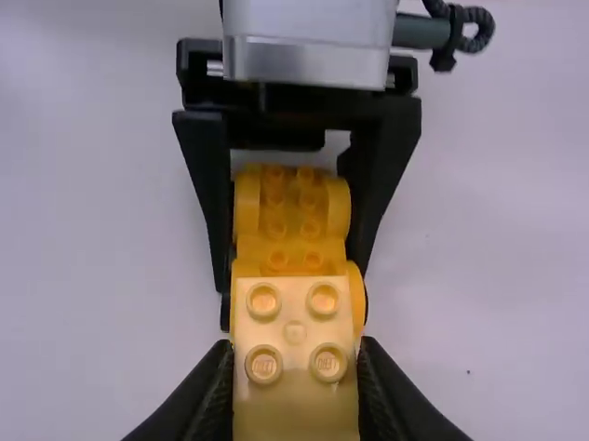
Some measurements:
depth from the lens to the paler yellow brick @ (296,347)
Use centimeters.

Approximately 9.3 centimeters.

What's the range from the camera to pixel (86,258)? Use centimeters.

Approximately 17.6 centimeters.

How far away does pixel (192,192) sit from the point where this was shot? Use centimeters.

Approximately 20.4 centimeters.

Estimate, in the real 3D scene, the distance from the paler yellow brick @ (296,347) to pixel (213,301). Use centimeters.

Approximately 8.9 centimeters.

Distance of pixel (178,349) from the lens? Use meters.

Approximately 0.159 meters.

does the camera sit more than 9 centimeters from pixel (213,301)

Yes.

